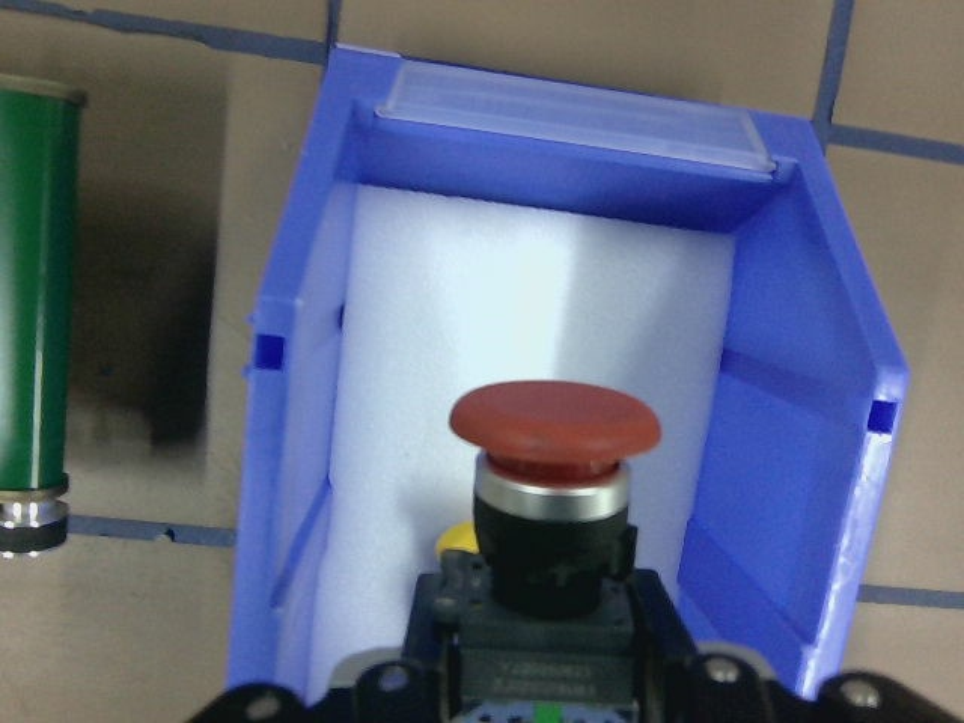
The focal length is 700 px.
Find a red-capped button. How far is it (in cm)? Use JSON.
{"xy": [564, 433], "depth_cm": 13.2}
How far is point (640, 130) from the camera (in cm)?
27.5
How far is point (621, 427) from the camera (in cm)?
13.6
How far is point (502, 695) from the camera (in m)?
0.126
